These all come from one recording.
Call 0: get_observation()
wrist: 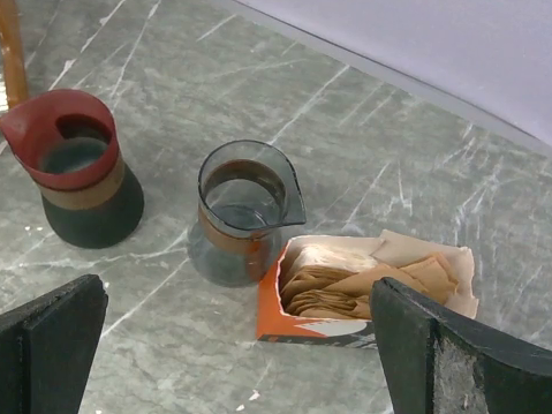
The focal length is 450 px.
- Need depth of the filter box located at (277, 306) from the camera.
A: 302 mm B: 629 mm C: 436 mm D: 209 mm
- A
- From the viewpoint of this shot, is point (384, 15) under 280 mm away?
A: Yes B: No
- B
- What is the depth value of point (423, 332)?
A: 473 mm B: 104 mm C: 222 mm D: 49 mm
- B
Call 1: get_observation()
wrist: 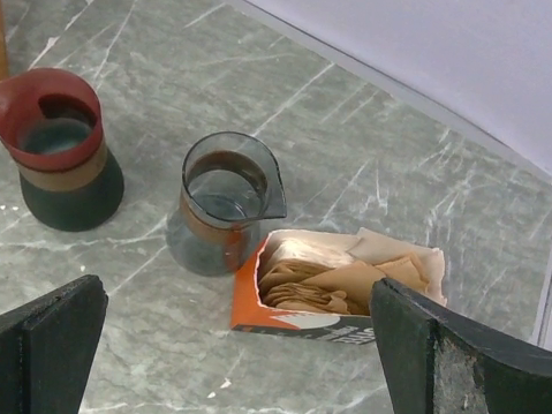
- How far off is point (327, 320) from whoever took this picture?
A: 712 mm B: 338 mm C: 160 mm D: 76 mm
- B
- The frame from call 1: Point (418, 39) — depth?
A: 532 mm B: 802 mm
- A
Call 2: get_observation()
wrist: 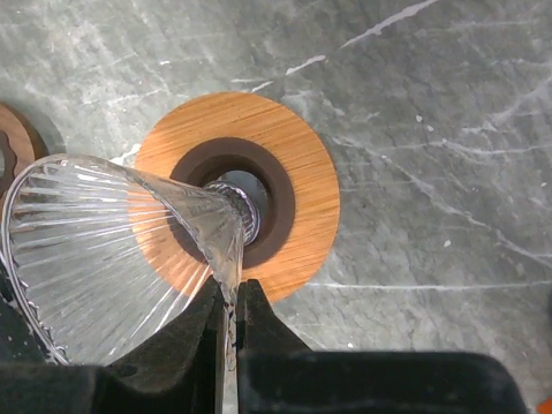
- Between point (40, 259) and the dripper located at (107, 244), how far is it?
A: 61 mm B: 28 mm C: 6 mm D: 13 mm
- B
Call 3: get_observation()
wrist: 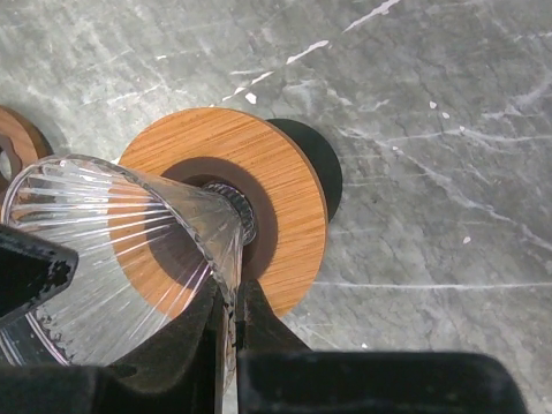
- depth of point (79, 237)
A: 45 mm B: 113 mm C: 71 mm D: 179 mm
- D
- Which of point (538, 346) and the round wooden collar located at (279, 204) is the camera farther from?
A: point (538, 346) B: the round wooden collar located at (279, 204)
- A
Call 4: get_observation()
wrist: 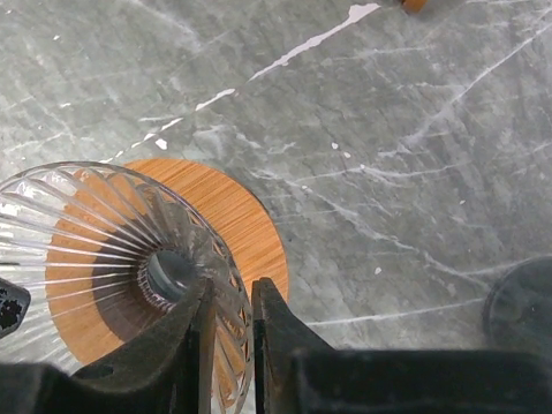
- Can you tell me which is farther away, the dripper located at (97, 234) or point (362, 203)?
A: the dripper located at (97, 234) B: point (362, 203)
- B
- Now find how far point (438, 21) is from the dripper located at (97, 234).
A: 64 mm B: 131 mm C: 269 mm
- C
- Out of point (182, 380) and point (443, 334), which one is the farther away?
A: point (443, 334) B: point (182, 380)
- A
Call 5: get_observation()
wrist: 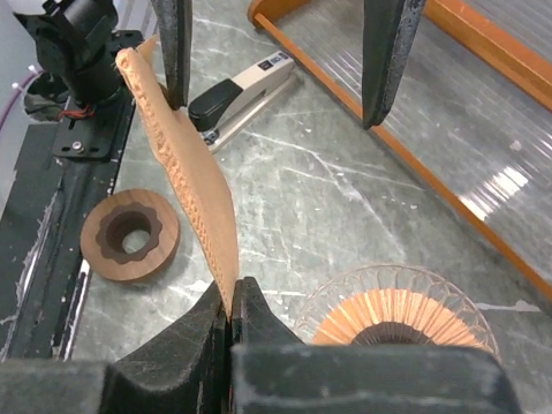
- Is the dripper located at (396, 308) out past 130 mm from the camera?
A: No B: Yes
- B
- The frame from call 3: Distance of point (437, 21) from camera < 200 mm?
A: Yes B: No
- B
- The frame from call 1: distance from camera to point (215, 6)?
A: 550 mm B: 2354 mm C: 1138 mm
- A
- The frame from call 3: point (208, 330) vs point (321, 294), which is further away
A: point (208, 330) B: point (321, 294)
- B
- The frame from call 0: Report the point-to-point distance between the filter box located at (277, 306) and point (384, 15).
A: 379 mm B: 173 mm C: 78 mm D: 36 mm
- A
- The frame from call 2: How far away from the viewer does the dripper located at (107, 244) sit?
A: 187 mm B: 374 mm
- A
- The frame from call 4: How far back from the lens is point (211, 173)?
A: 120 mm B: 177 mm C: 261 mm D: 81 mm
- B
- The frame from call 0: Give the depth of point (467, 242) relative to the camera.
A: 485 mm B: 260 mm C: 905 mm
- A
